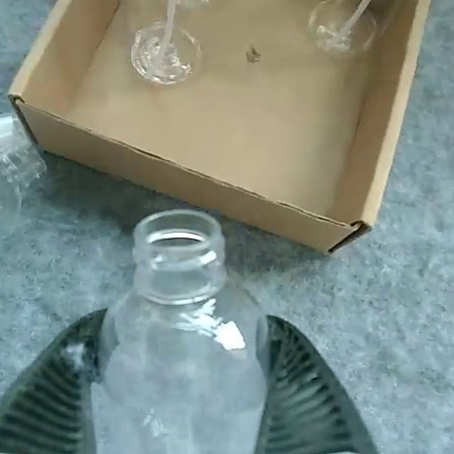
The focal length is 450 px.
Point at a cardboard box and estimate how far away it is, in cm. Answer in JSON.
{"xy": [168, 172], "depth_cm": 18.7}
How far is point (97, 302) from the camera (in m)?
0.200
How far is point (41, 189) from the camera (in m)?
0.214
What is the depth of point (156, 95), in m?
0.230
